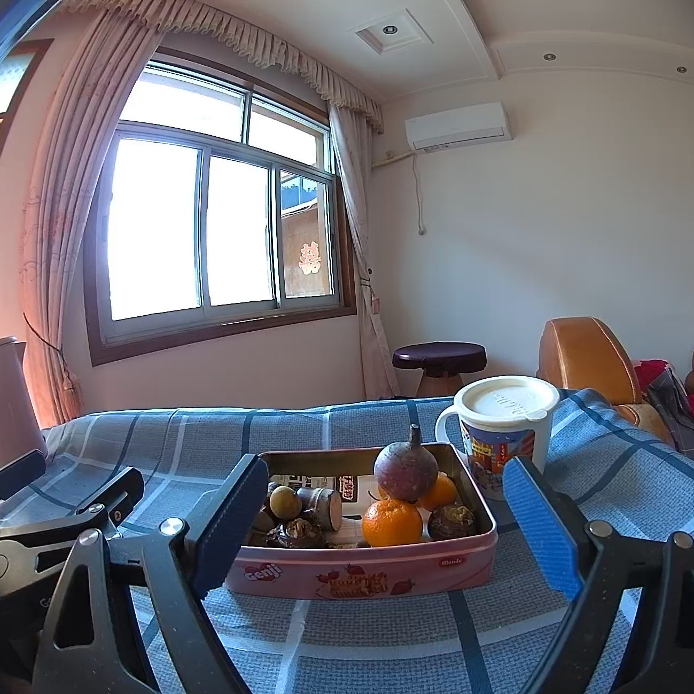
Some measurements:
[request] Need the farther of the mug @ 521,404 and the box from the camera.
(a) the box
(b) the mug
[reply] (b) the mug
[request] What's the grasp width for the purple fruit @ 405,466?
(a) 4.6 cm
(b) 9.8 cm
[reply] (a) 4.6 cm
